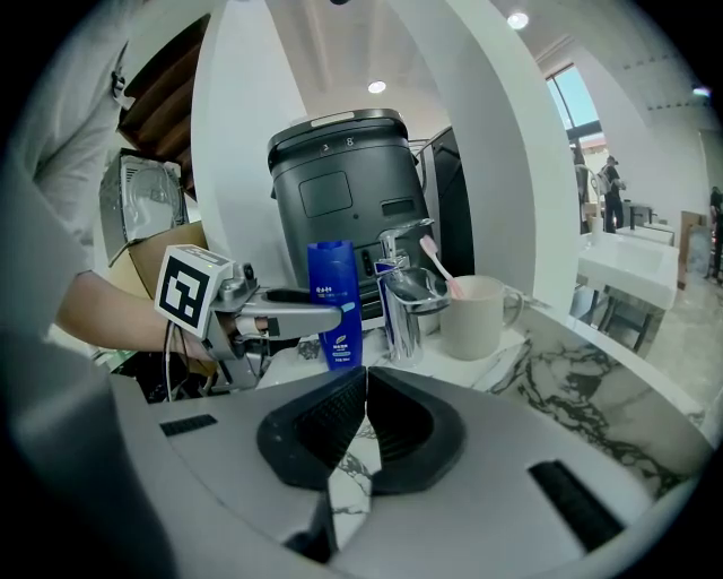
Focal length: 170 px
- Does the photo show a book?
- No
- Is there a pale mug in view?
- Yes
